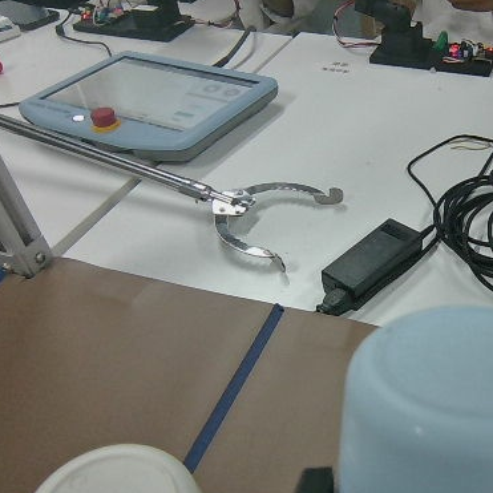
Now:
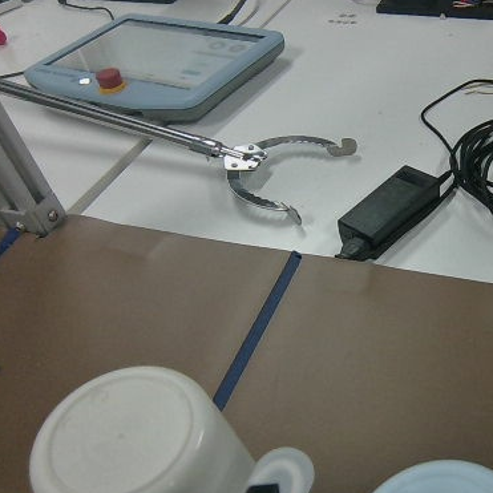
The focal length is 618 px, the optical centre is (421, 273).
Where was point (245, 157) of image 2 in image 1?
[233, 202]
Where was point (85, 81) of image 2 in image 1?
[79, 118]
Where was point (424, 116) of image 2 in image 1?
[410, 168]
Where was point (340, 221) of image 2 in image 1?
[324, 271]
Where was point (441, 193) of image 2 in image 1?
[424, 247]
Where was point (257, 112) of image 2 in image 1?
[247, 156]
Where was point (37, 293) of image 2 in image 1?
[20, 335]
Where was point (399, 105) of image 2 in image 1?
[386, 157]
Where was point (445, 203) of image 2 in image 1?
[427, 257]
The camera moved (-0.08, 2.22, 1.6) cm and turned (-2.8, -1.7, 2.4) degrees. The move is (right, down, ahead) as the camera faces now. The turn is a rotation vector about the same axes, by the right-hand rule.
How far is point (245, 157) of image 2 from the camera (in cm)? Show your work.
Match in image 1: (233, 202)
Lens distortion: small
Without the rotation = (233, 202) rotated by (2.8, 1.7, -2.4) degrees = (248, 180)
Shift in y = 180 − 157 = 23 px
Pixels from centre = 180 − 273 = -93 px
Depth = (focal length × move down − pixels from centre × move ahead) ÷ shift = (618 × 2.22 − (-93) × 1.6) ÷ 23 = (1371.96 − (-148.8)) ÷ 23 = 1520.76 ÷ 23 = 66.1 cm
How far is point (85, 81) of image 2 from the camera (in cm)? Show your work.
Match in image 1: (79, 118)
Lens distortion: small
Without the rotation = (79, 118) rotated by (2.8, 1.7, -2.4) degrees = (92, 102)
Shift in y = 102 − 81 = 21 px
Pixels from centre = 102 − 273 = -171 px
Depth = (focal length × move down − pixels from centre × move ahead) ÷ shift = (618 × 2.22 − (-171) × 1.6) ÷ 21 = (1371.96 − (-273.6)) ÷ 21 = 1645.56 ÷ 21 = 78.4 cm
